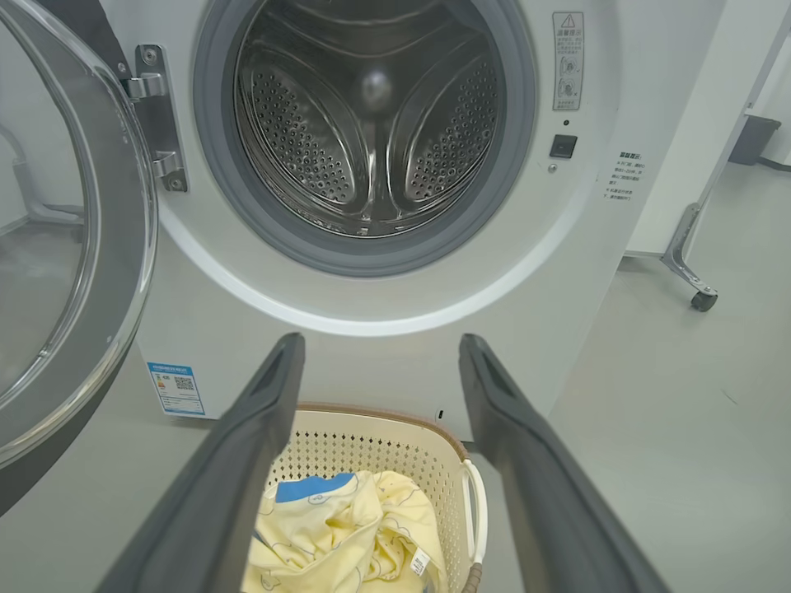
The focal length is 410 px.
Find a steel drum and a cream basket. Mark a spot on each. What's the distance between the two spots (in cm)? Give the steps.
Steel drum: at (370, 115), depth ≈ 43.9 cm
Cream basket: at (364, 436), depth ≈ 53.4 cm
Difference across the image ≈ 38.4 cm
Depth difference = 53.4 - 43.9 = 9.5 cm
Distance = √(difference across the image² + depth difference²) = √(38.4² + 9.5²) = 39.6 cm
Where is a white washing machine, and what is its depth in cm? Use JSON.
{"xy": [382, 347], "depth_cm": 52.5}
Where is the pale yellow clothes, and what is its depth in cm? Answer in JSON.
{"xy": [339, 526], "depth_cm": 41.3}
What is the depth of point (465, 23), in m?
0.353
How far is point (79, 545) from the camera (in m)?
0.482
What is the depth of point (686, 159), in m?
1.014
